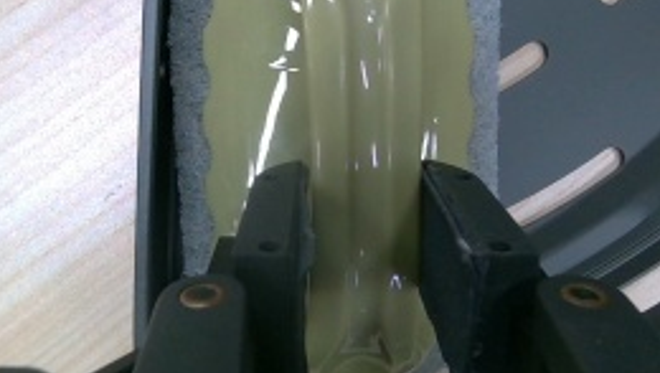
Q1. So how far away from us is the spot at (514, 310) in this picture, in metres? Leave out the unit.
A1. 0.075

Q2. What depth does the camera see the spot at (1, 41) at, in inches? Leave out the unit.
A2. 5.6

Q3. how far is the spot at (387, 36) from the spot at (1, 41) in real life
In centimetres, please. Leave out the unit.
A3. 11.1

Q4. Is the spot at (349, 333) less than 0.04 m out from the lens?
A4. No

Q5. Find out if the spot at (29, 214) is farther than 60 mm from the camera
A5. Yes

